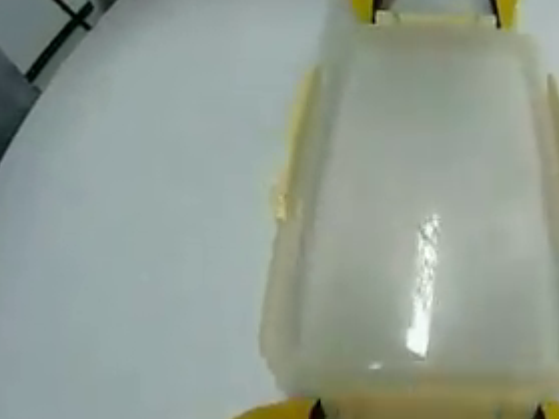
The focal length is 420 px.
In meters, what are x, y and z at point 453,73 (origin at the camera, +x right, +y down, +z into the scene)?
(0.077, -0.063, 0.173)

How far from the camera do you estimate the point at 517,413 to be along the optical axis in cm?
10.5

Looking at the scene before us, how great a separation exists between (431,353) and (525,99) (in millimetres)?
118

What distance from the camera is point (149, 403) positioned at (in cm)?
14.3

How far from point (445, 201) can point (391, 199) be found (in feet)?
0.064

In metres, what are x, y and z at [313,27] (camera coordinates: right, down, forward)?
(0.015, -0.104, 0.227)

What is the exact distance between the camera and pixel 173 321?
0.157m

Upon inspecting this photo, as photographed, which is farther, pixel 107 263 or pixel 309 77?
pixel 309 77

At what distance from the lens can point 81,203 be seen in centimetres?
20.3

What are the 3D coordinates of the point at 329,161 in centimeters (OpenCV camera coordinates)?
(2.0, -1.9, 16.7)

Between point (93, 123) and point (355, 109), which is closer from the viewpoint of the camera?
point (355, 109)

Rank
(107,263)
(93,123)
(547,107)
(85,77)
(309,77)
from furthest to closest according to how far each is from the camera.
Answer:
(85,77) → (93,123) → (309,77) → (107,263) → (547,107)

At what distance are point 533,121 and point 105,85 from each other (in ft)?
0.813

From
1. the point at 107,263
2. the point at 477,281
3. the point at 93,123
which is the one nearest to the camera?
the point at 477,281

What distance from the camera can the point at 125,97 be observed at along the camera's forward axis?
23.8 cm

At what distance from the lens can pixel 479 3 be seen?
0.210 meters

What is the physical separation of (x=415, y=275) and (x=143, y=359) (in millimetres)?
108

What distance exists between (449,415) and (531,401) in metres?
0.027

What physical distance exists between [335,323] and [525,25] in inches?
7.63

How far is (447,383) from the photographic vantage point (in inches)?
4.59

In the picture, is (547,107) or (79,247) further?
(79,247)

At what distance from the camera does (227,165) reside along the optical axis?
18.8 cm

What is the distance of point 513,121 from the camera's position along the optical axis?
0.152m
